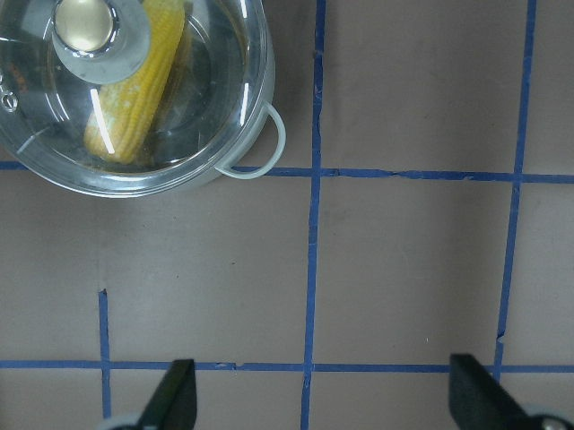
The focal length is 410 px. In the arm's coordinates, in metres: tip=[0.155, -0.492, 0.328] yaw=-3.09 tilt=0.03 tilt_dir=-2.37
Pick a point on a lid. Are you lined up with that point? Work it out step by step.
Lid: at (198, 107)
Spot straight below the gripper: (294, 244)
Error right in the image ≈ -0.095 m
Error up in the image ≈ 0.150 m
Image right, in the arm's axes = (cos(yaw), sin(yaw)) = (cos(-3.09), sin(-3.09)) = (-0.999, -0.052)
Image up, in the arm's axes = (-sin(yaw), cos(yaw)) = (0.052, -0.999)
Move = error right × image right + error up × image up = -0.095 × (-0.999, -0.052) + 0.150 × (0.052, -0.999) = (0.103, -0.145) m
Goal = tip + move = (0.155, -0.492) + (0.103, -0.145) = (0.258, -0.637) m
Distance to move = √(0.103² + (-0.145)²) = 0.178 m
Lined up (within 0.02 m)? 0.178 ≥ 0.02, so no
